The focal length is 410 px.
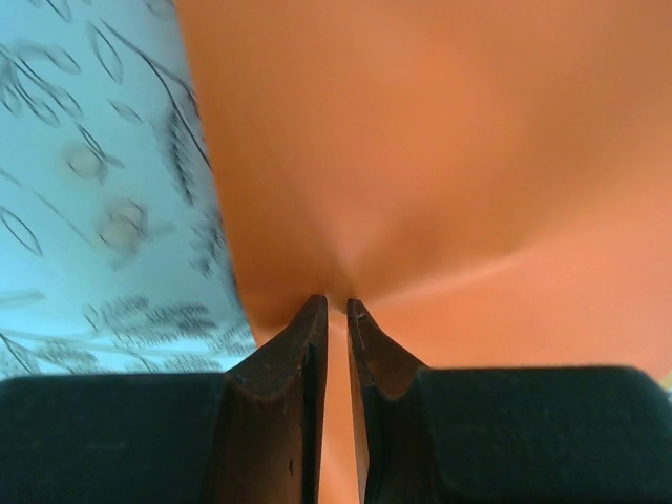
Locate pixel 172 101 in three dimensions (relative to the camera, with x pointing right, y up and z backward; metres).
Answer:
(-0.040, 0.039, -0.104)

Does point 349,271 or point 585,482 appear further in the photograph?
point 349,271

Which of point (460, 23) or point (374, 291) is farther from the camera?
point (374, 291)

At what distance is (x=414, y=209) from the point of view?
0.474 ft

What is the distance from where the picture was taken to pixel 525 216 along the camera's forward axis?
6.36 inches

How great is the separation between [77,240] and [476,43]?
13.0 centimetres

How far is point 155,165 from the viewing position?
108mm

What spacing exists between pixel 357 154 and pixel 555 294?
117 mm

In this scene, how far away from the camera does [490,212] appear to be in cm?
15.6

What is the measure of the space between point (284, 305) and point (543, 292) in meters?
0.116

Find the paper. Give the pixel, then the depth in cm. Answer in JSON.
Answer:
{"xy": [441, 158], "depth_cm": 14.1}

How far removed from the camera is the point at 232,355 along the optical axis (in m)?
0.141

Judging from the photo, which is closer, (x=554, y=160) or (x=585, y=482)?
(x=585, y=482)

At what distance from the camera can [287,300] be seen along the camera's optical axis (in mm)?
146

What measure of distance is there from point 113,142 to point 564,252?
17.3cm

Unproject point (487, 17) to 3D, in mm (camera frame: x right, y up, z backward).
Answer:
(48, 73, -126)

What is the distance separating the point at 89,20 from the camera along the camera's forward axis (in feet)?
0.297

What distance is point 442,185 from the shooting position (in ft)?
0.474
